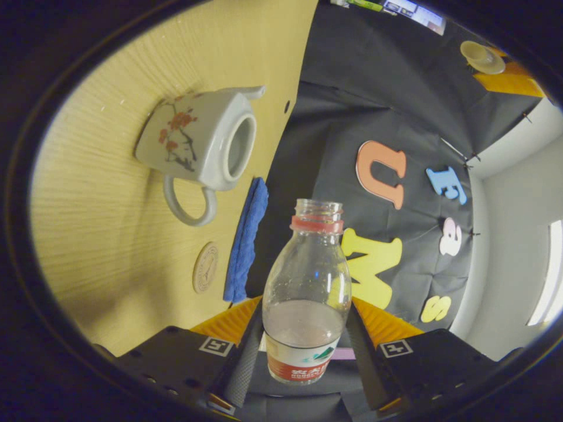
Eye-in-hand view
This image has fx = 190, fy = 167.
Q1. I'd like the distance from the camera to the surface at (311, 121). In centimetres, please.
A1. 79.9 cm

Q2. Please identify which of the towel at pixel (246, 240) and the surface at (383, 97) is nearest the camera.
A2. the towel at pixel (246, 240)

Q3. How far off is the open teapot at pixel (199, 140) from whoever took this picture? In centimetres, please.
A3. 7.7 cm

